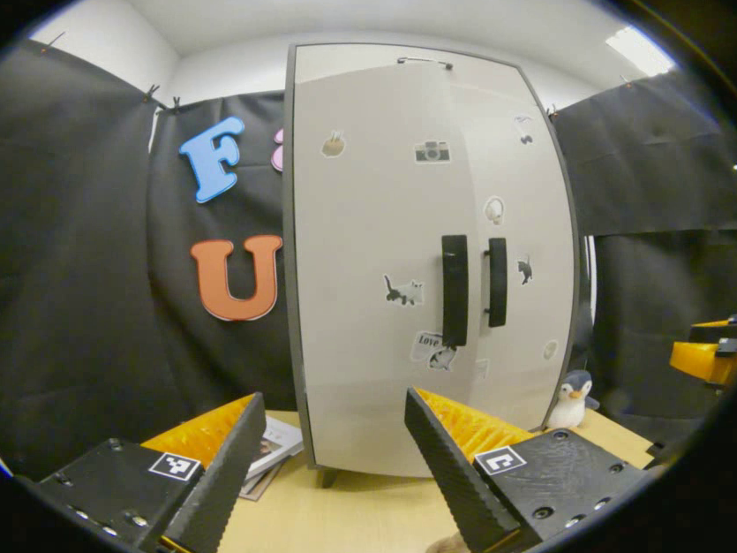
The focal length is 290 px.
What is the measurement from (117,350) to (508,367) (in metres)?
0.975

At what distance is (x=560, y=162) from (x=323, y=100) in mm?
437

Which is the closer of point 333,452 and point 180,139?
point 333,452

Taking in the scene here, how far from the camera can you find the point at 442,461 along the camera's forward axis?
0.283 feet

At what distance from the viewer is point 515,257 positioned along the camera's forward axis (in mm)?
402

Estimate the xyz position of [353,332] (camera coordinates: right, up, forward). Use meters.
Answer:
(-0.019, -0.086, 0.374)

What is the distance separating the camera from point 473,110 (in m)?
0.381

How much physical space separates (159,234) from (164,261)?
110 mm

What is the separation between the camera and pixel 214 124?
772 mm

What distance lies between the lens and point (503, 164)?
1.280 feet

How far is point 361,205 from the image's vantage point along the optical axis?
1.191 feet

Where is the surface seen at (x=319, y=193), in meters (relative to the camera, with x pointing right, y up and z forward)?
(-0.065, 0.131, 0.369)

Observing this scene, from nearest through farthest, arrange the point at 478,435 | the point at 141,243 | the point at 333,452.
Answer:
1. the point at 478,435
2. the point at 333,452
3. the point at 141,243

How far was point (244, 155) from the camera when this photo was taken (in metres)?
0.822

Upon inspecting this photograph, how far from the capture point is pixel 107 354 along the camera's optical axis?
0.511 meters

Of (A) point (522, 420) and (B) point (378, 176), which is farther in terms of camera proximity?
(A) point (522, 420)

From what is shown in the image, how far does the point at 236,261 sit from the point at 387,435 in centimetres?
74.9

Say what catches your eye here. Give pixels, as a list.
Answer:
- small penguin toy (574, 398)
